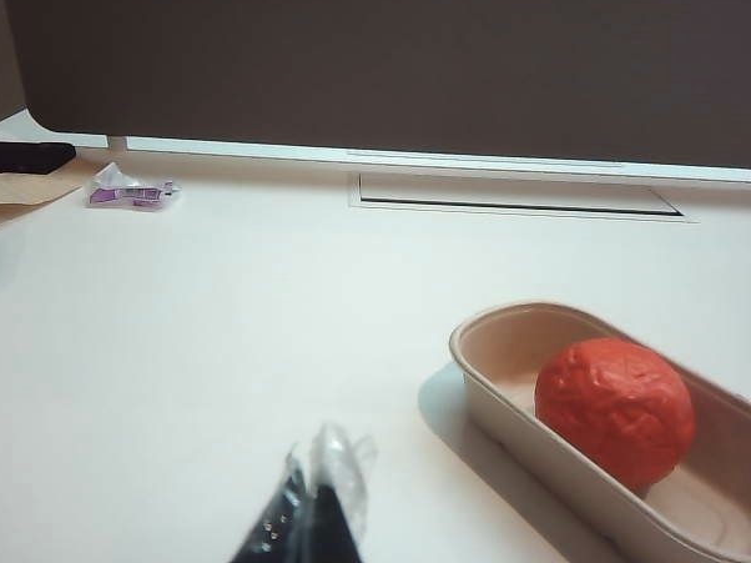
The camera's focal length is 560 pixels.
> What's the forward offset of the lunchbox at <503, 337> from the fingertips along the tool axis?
Estimated 231mm.
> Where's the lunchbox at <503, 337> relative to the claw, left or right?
The answer is right.
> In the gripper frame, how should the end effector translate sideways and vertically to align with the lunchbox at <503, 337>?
It's 97mm to the right and 137mm down in the gripper's frame.
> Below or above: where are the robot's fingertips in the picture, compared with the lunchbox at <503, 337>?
In the picture, the robot's fingertips are below the lunchbox at <503, 337>.
